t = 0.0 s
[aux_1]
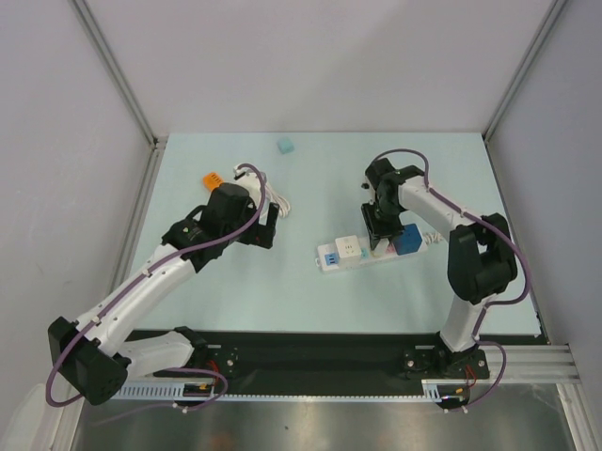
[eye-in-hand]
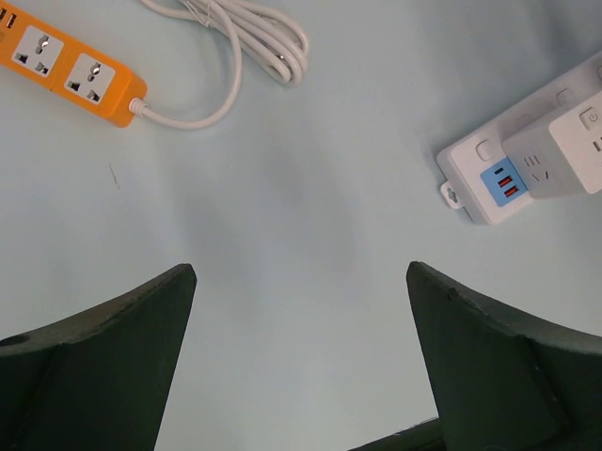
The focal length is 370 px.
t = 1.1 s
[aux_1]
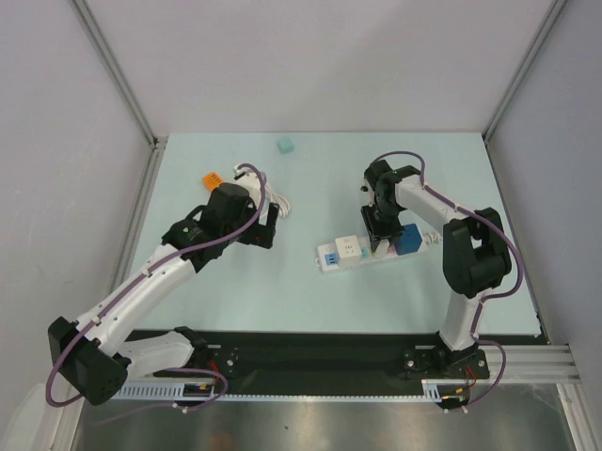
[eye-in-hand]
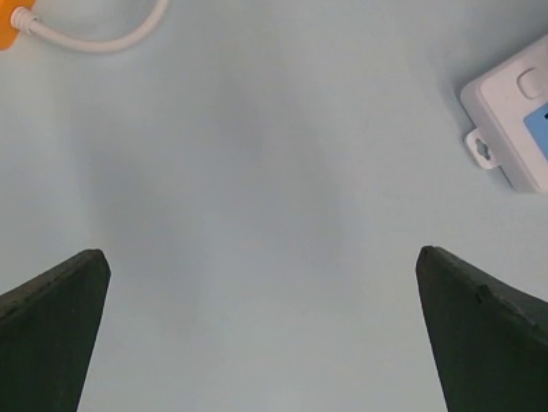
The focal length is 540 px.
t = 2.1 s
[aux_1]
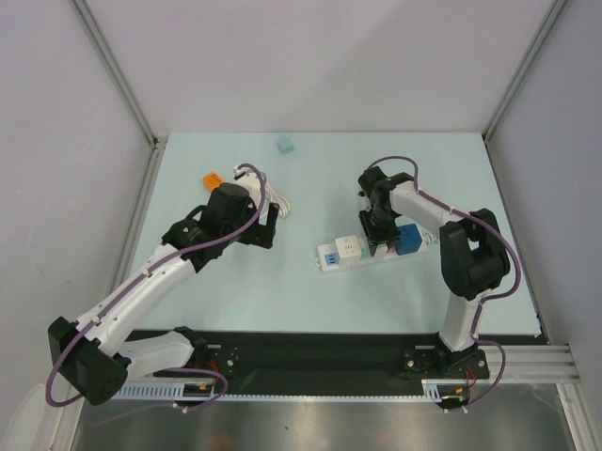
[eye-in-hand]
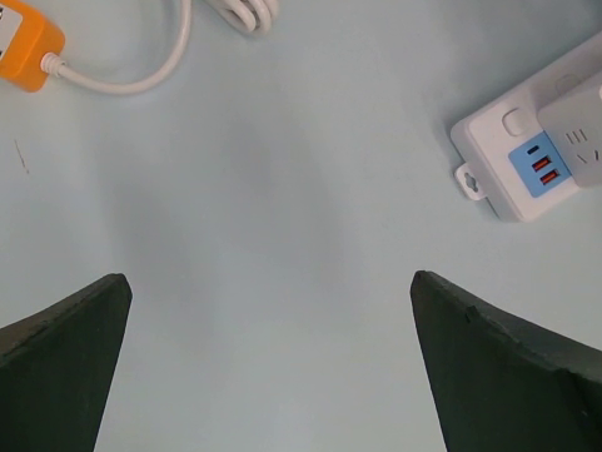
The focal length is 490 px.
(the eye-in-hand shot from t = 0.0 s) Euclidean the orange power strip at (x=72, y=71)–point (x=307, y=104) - 20.0 centimetres
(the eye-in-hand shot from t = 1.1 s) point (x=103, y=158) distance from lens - 33.5 centimetres
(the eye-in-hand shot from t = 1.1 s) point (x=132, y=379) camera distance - 33.7 centimetres
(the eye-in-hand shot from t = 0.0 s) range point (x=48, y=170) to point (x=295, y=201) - 23.2 centimetres
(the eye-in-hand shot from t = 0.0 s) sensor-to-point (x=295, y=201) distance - 33.6 centimetres
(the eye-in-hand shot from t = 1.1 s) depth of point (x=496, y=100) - 31.8 centimetres
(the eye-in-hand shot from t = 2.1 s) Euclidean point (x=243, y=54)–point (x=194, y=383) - 22.8 centimetres
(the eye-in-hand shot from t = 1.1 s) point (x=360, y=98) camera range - 33.5 centimetres
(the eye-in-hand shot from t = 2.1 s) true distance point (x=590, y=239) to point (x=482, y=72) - 13.9 centimetres
